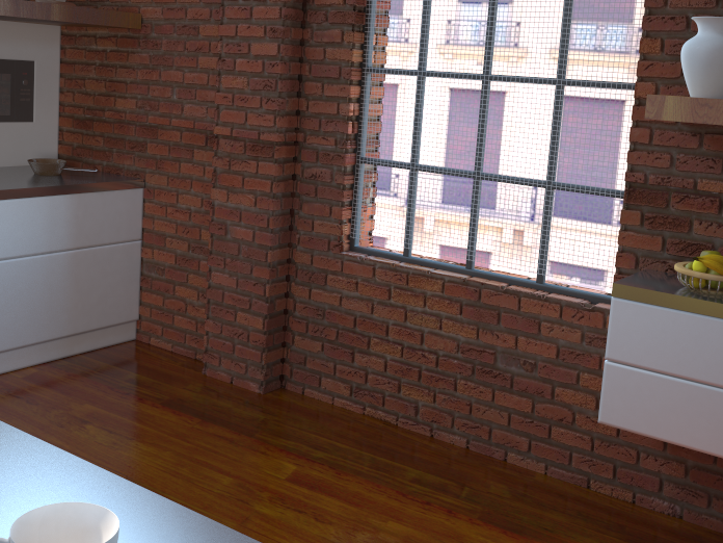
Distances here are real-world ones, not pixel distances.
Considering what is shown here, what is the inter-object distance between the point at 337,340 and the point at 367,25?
1.40 metres

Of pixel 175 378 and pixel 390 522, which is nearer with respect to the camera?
pixel 390 522

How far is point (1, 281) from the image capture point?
4117 mm

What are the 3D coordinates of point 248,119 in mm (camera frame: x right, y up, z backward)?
(-508, 685, -4063)

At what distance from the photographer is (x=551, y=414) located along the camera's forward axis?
11.7 ft

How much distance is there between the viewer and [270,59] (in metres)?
3.96

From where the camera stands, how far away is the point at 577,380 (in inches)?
138

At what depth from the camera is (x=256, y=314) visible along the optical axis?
421 cm

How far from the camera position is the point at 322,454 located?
3.65 meters

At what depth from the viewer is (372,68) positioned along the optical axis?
3882mm

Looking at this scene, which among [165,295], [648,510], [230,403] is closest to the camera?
[648,510]

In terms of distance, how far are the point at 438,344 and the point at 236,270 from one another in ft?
3.40

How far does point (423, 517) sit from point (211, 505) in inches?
28.5

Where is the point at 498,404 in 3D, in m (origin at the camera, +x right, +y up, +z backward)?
(0.54, -0.52, -3.70)

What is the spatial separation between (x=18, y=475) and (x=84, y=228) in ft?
10.9

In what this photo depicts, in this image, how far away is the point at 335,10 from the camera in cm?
388

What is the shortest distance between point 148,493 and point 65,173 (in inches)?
148

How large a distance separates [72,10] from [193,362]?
1.81 meters

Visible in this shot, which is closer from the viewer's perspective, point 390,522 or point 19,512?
point 19,512

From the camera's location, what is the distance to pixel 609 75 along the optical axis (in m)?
6.76

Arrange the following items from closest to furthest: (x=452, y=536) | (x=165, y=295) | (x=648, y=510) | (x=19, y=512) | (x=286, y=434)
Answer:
(x=19, y=512)
(x=452, y=536)
(x=648, y=510)
(x=286, y=434)
(x=165, y=295)

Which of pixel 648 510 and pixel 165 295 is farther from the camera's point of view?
pixel 165 295

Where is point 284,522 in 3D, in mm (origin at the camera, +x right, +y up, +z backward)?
(-258, -827, -3096)
